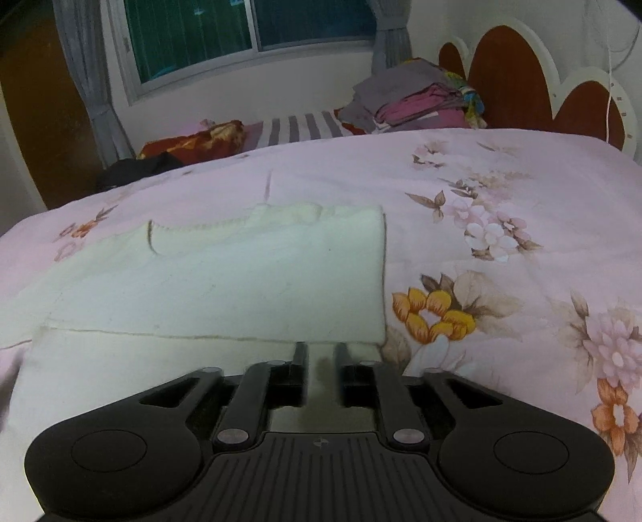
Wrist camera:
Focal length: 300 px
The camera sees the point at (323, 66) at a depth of 1.44 m.
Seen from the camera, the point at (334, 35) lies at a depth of 1.34 m.
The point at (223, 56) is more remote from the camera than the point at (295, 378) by 1.24 m.
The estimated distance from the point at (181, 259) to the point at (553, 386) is 0.35 m.
